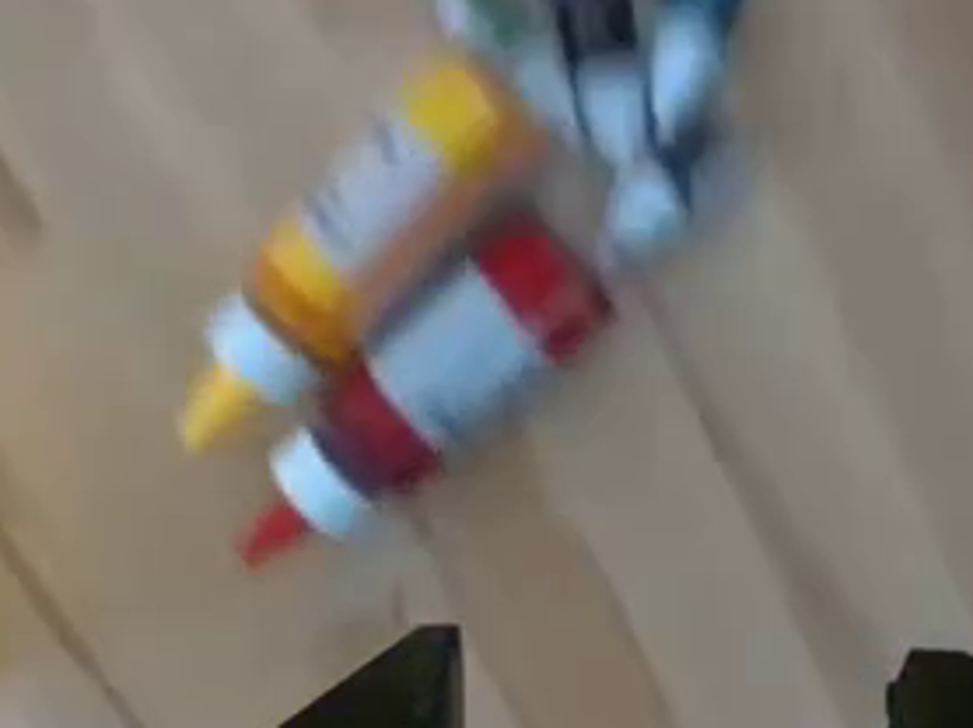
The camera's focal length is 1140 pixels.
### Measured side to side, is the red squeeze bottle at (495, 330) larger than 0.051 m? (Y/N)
N

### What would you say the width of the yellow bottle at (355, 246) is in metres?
approx. 0.032 m

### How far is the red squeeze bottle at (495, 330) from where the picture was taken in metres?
approx. 0.277 m

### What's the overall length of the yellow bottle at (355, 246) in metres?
approx. 0.119 m

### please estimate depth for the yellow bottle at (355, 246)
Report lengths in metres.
approx. 0.270 m

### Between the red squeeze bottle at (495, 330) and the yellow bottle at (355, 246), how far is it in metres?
approx. 0.039 m

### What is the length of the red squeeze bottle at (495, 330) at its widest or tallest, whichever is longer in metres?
approx. 0.117 m

